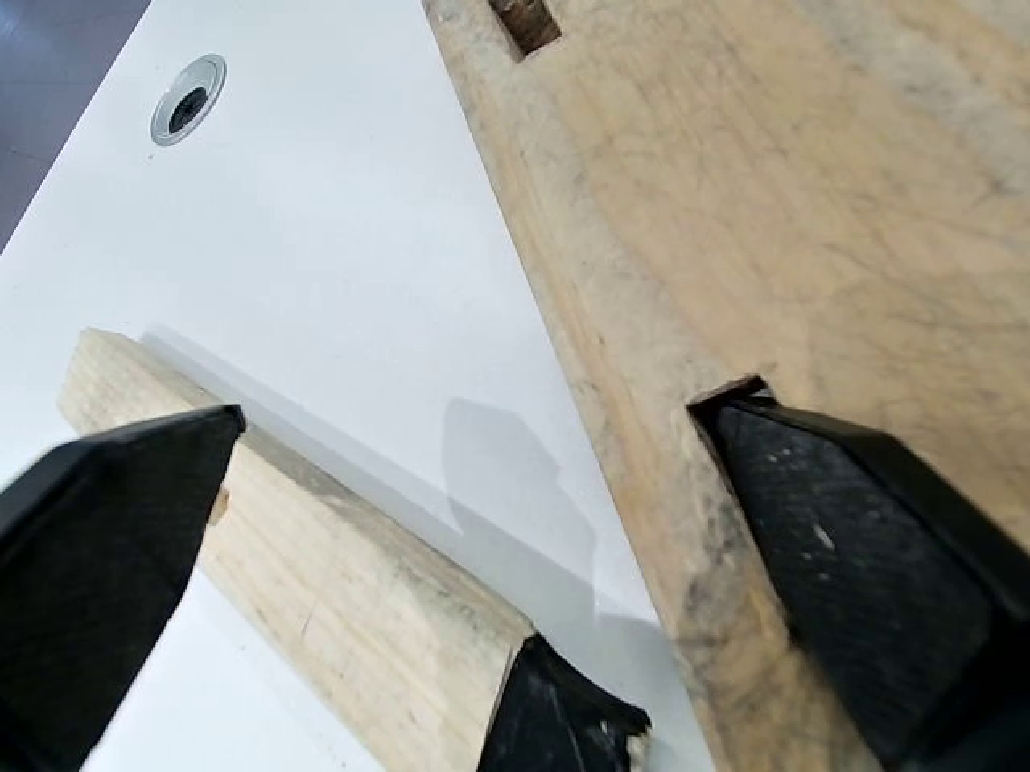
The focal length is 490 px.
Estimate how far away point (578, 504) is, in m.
0.118
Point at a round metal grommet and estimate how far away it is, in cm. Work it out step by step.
Position in the image: (190, 97)
Endpoints: (156, 143), (221, 57)
Span in the image = √((221 − 156)² + (143 − 57)²) = 108 px
Physical span ≈ 5.9 cm
Distance = focal length × physical span ÷ span in the image = 490 × 5.9 ÷ 108 = 26.8 cm
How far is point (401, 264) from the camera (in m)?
0.166
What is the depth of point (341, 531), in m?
0.128
